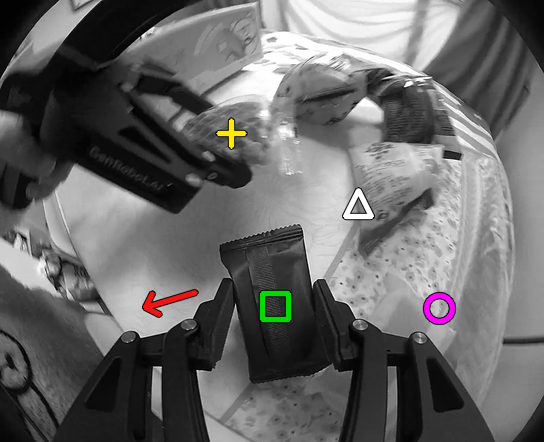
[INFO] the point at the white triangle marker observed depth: 15.9 cm
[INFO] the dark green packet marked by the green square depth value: 10.6 cm
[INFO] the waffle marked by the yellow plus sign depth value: 11.3 cm
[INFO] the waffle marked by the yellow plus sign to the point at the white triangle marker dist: 11.1 cm
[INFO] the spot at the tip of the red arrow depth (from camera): 13.4 cm
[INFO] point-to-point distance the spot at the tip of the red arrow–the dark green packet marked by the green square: 10.6 cm
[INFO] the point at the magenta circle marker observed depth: 11.7 cm
